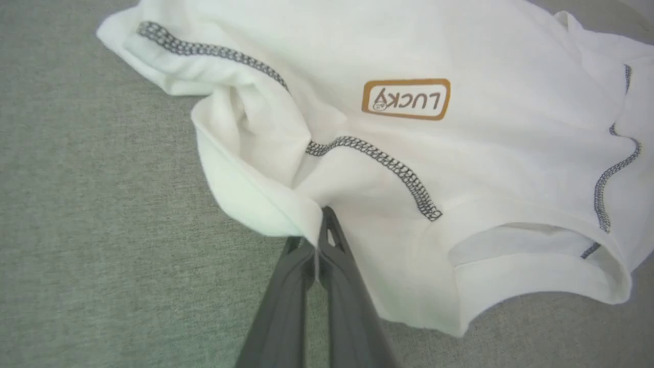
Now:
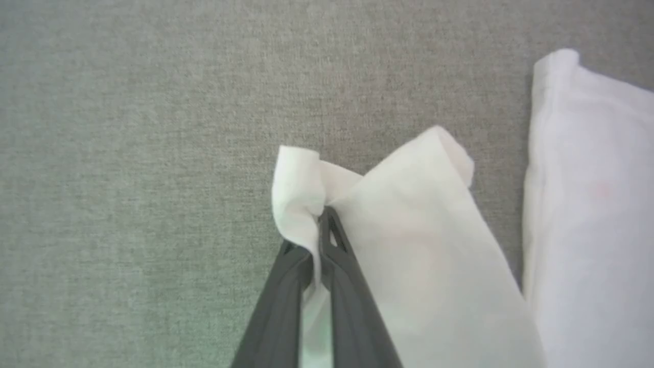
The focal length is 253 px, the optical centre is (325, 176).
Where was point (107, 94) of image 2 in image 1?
out of view
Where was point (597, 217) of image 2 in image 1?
out of view
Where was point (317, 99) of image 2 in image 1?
out of view
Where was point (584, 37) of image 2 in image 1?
out of view
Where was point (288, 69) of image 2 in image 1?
out of view
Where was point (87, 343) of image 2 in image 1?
out of view
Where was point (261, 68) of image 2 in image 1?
out of view
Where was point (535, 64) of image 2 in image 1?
out of view
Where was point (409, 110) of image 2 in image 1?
out of view
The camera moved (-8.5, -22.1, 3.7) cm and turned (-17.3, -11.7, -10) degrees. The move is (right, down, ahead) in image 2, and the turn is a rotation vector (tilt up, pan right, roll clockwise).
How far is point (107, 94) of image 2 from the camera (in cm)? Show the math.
Same point in image 1: out of view, so can't triangulate
Depth: about 10.8 cm
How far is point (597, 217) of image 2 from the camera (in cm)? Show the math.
Same point in image 1: out of view, so can't triangulate
Depth: about 10.2 cm
